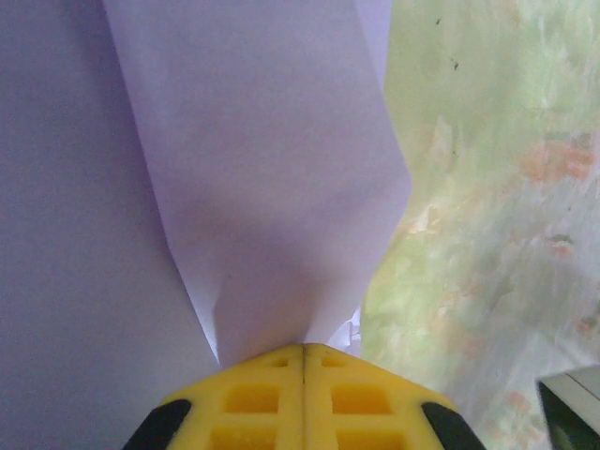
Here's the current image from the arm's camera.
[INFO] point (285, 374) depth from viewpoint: 7.4 centimeters
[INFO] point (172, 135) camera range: 6.3 centimeters
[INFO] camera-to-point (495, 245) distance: 16.9 centimeters
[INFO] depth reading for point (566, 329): 30.8 centimeters
